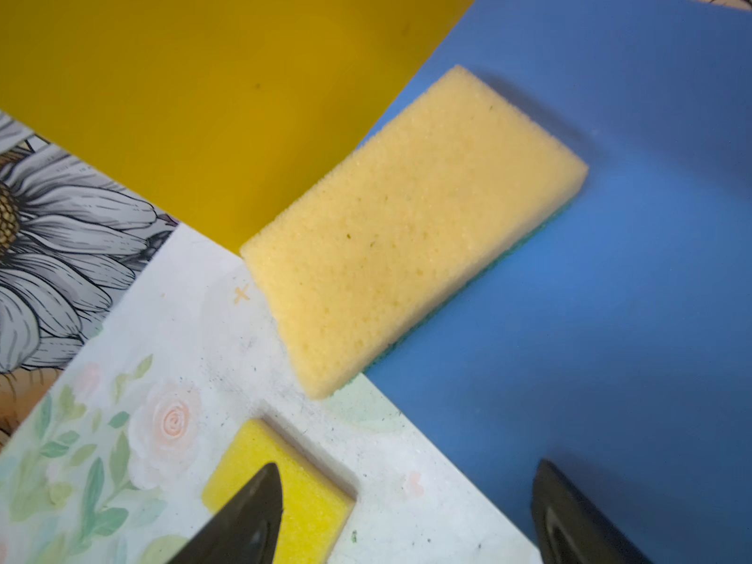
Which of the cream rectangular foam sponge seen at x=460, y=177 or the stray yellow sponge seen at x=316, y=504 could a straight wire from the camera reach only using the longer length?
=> The stray yellow sponge
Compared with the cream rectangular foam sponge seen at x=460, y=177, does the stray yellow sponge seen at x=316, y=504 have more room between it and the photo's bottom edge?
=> No
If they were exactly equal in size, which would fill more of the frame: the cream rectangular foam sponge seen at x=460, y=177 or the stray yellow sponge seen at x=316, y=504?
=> The cream rectangular foam sponge
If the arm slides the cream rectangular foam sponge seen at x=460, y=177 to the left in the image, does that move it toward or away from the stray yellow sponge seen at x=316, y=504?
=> Toward
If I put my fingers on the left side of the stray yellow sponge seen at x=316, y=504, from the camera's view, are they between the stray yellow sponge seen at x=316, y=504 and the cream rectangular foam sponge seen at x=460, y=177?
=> No
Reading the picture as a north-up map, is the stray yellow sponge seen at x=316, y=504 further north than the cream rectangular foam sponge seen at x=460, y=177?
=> No
